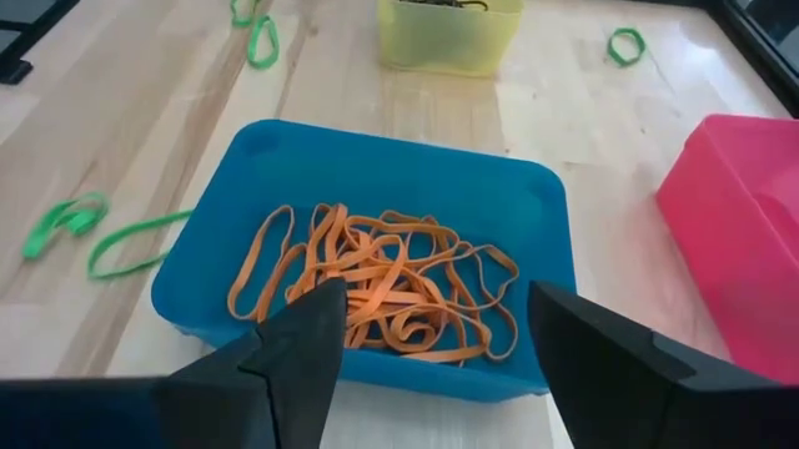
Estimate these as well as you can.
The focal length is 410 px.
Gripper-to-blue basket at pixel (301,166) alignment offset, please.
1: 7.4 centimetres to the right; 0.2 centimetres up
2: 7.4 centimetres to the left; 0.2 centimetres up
2
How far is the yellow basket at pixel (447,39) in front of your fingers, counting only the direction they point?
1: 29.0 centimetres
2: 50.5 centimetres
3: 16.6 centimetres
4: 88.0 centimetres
1
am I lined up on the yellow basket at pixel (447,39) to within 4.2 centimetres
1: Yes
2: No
2
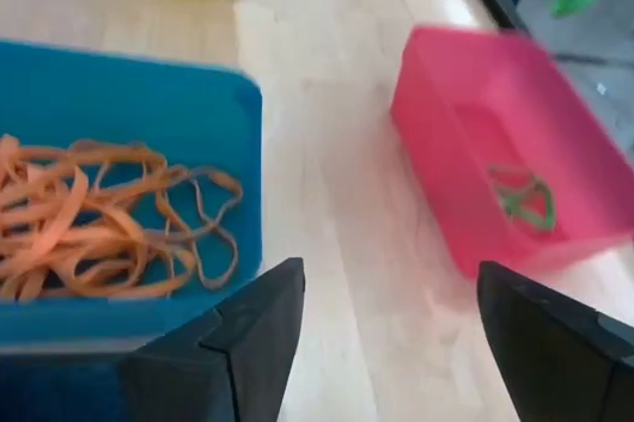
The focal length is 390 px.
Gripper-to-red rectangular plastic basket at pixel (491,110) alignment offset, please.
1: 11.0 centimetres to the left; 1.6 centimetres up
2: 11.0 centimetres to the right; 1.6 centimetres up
2
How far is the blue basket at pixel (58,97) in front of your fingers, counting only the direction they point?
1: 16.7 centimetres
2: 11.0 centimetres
2
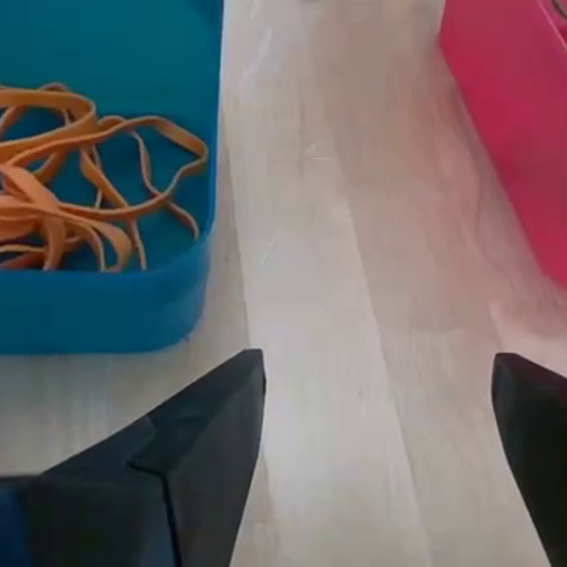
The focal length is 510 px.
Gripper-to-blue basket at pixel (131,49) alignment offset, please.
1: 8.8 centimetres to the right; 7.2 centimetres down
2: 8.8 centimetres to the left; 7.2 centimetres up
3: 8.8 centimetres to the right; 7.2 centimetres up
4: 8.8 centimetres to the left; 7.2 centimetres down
2
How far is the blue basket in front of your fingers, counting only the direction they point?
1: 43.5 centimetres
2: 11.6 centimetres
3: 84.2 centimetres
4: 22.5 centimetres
2
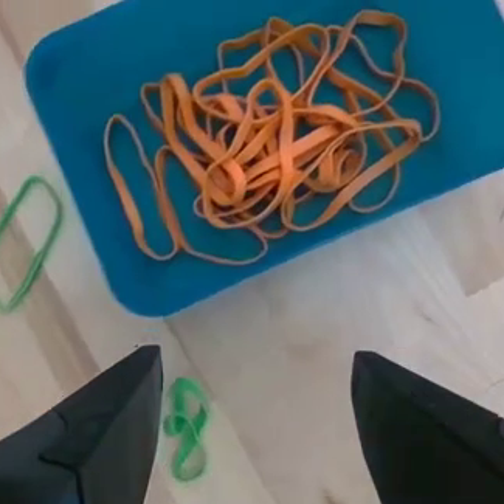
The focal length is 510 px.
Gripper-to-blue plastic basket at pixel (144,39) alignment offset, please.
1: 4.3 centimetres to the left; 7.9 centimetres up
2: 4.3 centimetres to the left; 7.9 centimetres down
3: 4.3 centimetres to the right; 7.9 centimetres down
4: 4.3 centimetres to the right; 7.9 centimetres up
1
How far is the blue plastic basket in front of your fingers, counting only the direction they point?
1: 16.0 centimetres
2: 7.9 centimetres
1
